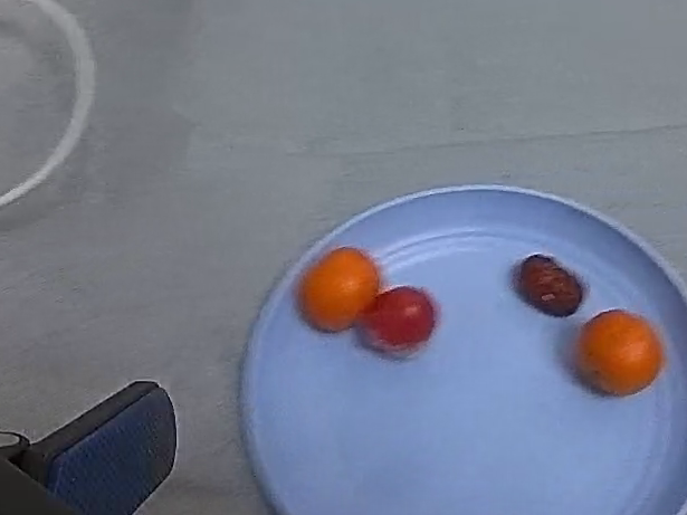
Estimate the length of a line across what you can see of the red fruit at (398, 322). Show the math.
True size ≈ 3.3 cm
Endpoints: (373, 348), (427, 293)
Size in pixels = √((427 − 373)² + (348 − 293)²) = 77 px
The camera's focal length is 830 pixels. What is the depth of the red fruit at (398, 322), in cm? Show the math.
Distance from the camera = focal length × true size / size in pixels = 830 × 3.3 / 77 = 35.6 cm
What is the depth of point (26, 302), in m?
0.277
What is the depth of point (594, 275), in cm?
37.7
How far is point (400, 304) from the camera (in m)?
0.349
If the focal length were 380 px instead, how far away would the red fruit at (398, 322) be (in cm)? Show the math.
Distance from the camera = focal length × true size / size in pixels = 380 × 3.3 / 77 = 16.3 cm
